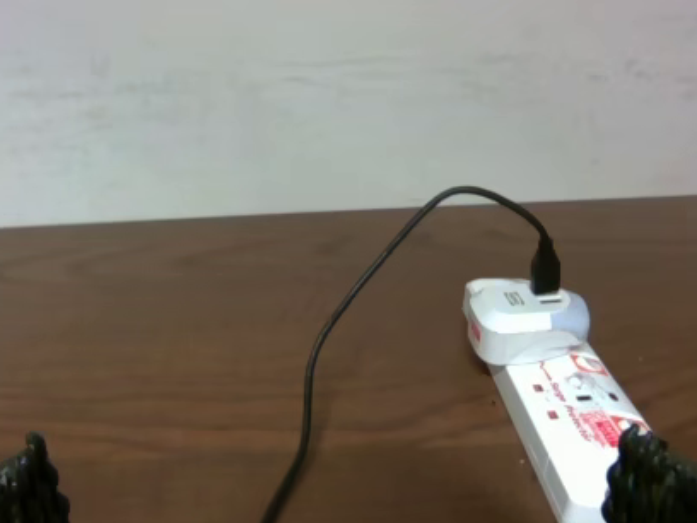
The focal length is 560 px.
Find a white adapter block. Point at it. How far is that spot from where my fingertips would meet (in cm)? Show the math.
Where the fingertips would meet: at (325, 502), depth ≈ 9.5 cm
White adapter block: at (573, 411), depth ≈ 29.7 cm
Forward = object depth - fingertip depth = 29.7 - 9.5 = 20.2 cm
Right of the fingertips ≈ 13.3 cm
Down from the fingertips ≈ 2.6 cm
Total distance = √(forward² + right² + down²) = √(20.2² + 13.3² + 2.6²) = 24.3 cm
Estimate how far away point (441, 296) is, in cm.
45.2
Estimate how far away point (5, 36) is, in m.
0.516
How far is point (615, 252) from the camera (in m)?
0.505
